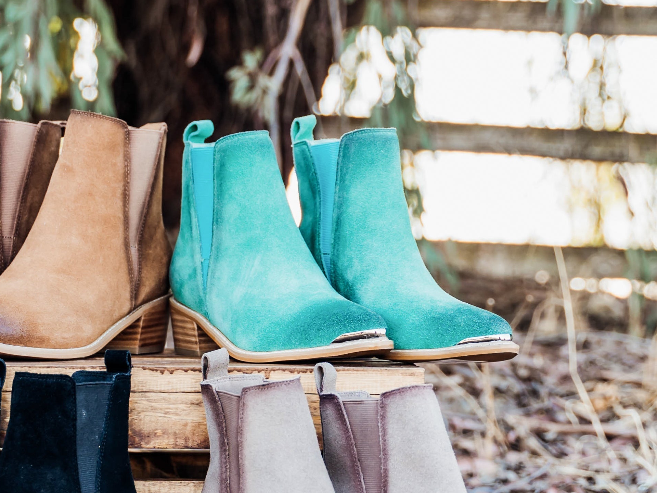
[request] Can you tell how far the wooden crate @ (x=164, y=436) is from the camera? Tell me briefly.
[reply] 116.8 centimeters.
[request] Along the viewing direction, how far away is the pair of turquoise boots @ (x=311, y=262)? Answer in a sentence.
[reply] It's roughly 121.7 centimeters from the lens.
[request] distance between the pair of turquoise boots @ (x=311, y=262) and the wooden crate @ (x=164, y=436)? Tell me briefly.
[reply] About 17.4 centimeters.
